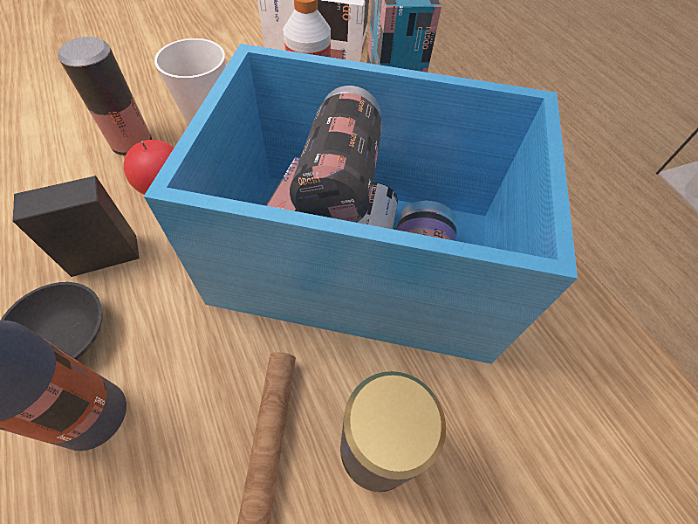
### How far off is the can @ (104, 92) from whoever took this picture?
464 mm

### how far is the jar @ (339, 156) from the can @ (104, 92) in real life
337 mm

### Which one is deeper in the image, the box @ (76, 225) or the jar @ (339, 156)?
the box

